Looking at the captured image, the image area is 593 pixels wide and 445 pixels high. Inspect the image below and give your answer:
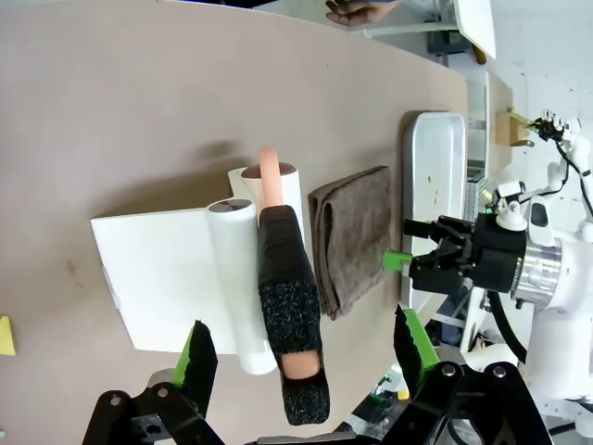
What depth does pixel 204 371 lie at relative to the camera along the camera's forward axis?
118 mm

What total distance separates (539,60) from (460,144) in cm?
308.8

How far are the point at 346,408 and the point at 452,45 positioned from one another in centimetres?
372.4

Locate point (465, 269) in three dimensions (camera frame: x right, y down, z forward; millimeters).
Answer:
(179, 32, 337)

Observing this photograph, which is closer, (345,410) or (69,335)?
(69,335)

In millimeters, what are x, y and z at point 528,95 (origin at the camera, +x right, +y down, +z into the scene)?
(2302, -1468, 2647)

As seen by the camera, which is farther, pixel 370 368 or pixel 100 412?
pixel 370 368

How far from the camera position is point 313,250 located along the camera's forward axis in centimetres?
37.0

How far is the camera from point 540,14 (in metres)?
2.168

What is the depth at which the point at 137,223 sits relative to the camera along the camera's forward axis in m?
0.182

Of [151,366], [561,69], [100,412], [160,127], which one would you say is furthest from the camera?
[561,69]

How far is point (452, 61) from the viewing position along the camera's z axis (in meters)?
3.137

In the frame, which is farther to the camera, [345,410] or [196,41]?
[345,410]

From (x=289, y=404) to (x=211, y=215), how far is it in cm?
9.7

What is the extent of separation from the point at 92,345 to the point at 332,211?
0.265 m

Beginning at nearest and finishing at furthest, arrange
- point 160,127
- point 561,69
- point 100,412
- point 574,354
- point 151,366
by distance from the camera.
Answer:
point 100,412, point 160,127, point 151,366, point 574,354, point 561,69

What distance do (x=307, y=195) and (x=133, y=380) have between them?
24.0 cm

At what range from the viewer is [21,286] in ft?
0.500

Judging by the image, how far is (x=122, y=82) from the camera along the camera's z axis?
0.180 m

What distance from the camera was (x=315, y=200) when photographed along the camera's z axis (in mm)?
352

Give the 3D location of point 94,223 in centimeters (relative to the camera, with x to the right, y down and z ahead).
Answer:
(-13.2, -1.0, 18.5)

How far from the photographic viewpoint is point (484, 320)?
2.371m

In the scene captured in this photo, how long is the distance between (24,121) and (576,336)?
1.737 feet
